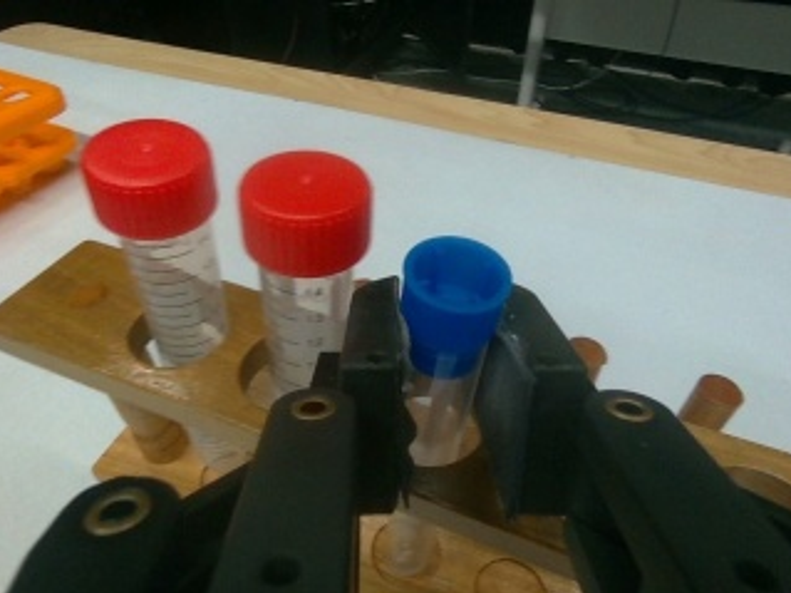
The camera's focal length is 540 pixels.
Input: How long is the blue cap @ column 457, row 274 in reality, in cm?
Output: Approximately 2.0 cm.
